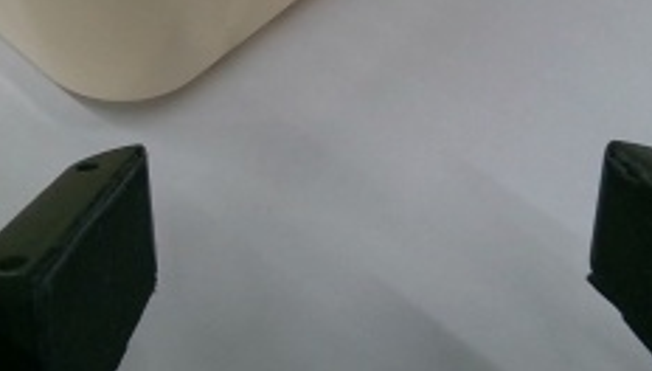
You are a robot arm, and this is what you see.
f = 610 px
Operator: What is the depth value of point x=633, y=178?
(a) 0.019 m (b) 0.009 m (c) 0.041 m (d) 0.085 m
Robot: (d) 0.085 m
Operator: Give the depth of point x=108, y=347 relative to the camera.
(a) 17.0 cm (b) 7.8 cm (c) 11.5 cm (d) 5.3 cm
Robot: (b) 7.8 cm
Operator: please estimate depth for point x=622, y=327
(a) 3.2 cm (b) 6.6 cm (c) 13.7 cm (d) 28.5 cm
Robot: (c) 13.7 cm
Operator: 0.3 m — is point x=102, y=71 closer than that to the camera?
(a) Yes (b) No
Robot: (a) Yes
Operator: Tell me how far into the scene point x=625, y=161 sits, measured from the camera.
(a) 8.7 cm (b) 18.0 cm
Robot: (a) 8.7 cm
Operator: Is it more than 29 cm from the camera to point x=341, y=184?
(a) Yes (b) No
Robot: (b) No
